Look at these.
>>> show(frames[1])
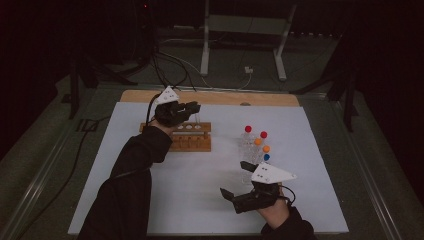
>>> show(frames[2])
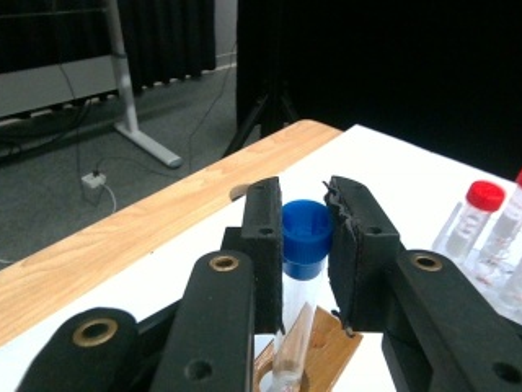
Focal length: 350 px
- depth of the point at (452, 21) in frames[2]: 87 centimeters
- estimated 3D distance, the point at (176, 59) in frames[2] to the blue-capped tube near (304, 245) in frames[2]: 240 centimeters
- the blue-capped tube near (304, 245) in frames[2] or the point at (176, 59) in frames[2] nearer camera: the blue-capped tube near (304, 245) in frames[2]
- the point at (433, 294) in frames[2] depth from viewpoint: 6 centimeters
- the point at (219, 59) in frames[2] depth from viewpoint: 258 centimeters
